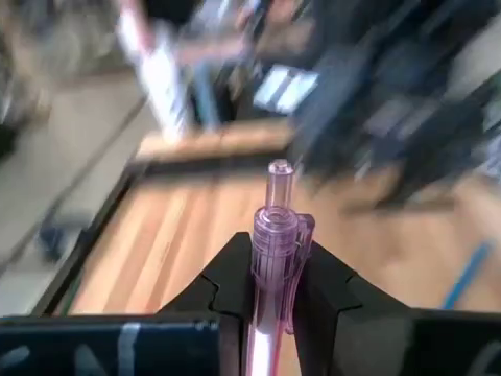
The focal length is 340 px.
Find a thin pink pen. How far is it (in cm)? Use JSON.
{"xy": [267, 282], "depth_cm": 8.4}
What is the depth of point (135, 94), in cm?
370.4
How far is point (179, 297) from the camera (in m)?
0.065
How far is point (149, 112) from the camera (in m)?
3.219
